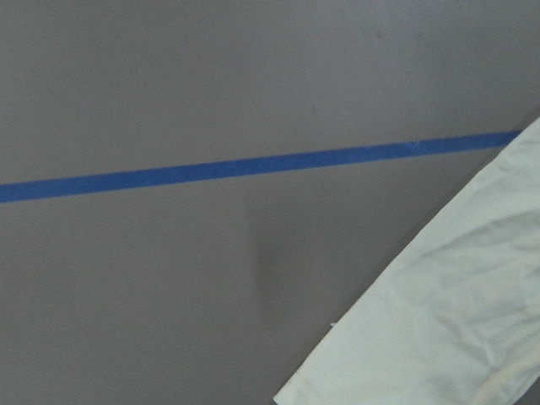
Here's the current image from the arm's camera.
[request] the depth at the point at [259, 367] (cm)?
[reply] 21.1 centimeters
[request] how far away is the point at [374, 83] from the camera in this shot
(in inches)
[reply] 9.8 inches
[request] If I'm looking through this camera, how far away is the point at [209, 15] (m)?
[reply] 0.242 meters
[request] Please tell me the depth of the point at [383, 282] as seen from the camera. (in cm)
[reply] 22.5 centimeters
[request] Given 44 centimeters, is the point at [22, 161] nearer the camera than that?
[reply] Yes
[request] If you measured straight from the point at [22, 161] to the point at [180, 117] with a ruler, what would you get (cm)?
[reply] 8.8 centimeters
